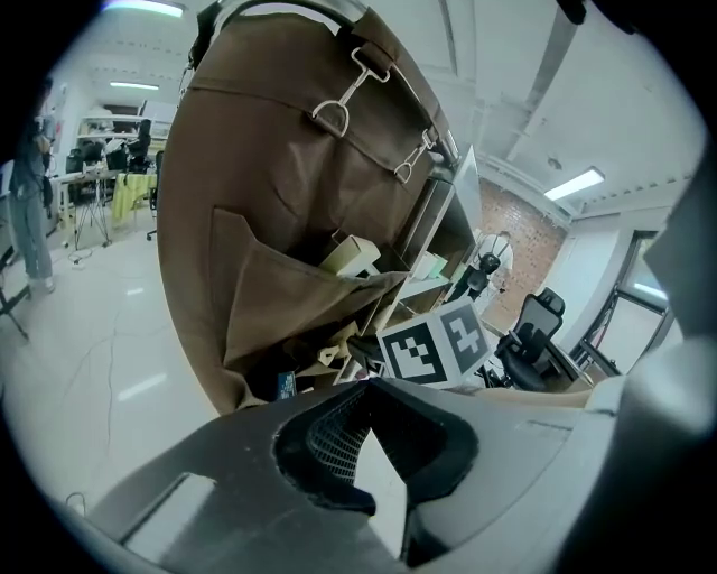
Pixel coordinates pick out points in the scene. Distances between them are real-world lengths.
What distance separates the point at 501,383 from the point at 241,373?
83.52 inches

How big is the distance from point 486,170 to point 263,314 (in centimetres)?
365.0

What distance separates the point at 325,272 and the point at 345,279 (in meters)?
0.019

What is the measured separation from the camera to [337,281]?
118mm

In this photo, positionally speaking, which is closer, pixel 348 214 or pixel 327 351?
pixel 348 214

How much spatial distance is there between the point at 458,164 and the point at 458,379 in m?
0.281

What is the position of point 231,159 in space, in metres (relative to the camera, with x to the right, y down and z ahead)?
(-0.080, -0.079, 0.073)

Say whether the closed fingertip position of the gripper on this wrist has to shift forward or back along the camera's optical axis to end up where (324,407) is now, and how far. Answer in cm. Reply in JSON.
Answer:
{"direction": "back", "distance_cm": 3.7}

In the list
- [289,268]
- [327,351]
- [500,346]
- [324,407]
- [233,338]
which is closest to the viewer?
[324,407]

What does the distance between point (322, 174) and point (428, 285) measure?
0.570 meters

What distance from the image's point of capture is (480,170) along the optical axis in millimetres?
2205

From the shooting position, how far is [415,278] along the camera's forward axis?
0.536 m

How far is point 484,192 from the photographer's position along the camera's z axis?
91.55 inches

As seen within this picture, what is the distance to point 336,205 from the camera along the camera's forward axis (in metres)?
0.146

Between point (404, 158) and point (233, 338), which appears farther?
point (404, 158)

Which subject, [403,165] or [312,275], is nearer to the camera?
[312,275]

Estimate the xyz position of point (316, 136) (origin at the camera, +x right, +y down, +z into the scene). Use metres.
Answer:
(-0.030, -0.104, 0.090)

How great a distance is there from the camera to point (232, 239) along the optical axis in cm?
9.7

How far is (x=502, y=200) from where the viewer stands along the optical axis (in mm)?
2244

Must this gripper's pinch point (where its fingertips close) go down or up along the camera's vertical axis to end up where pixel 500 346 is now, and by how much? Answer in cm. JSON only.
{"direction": "down", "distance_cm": 47.7}

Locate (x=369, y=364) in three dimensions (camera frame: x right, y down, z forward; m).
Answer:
(0.010, 0.095, 0.201)

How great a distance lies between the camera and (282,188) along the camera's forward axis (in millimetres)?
105

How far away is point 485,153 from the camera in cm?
185.4

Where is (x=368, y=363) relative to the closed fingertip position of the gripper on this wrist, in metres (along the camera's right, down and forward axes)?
(0.000, 0.041, 0.092)

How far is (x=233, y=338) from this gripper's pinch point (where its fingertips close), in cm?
12.0

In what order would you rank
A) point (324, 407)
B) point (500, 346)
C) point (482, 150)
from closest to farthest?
1. point (324, 407)
2. point (500, 346)
3. point (482, 150)

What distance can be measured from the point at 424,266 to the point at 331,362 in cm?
41.9
